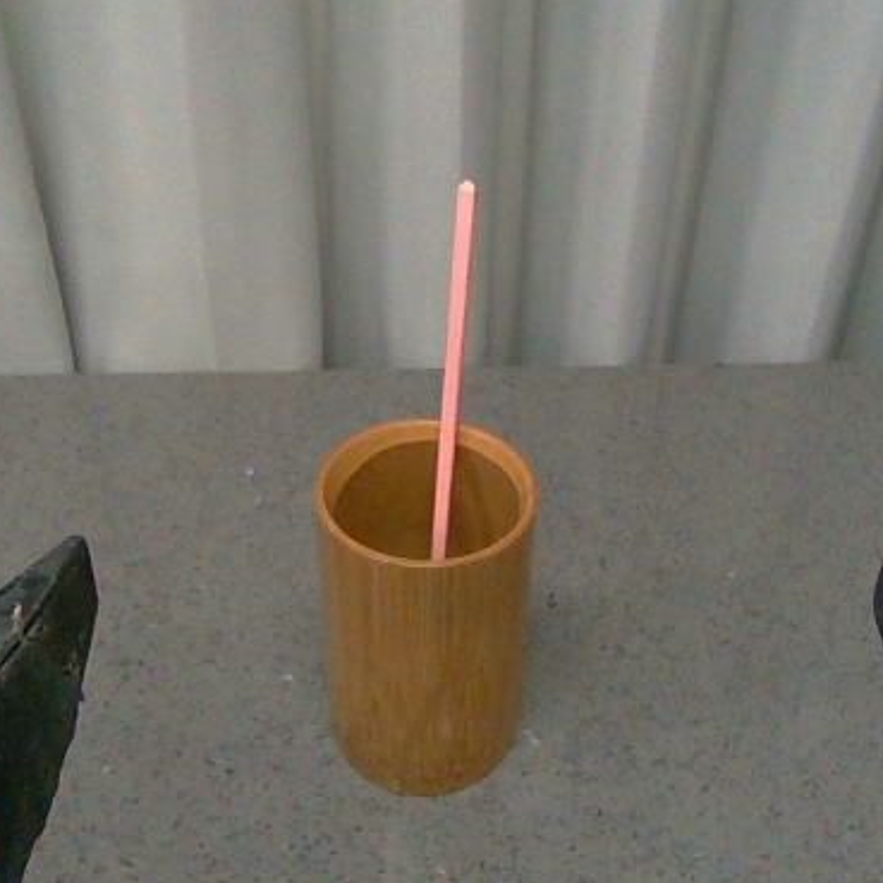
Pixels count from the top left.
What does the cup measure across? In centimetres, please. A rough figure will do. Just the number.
7
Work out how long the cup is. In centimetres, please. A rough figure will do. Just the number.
15
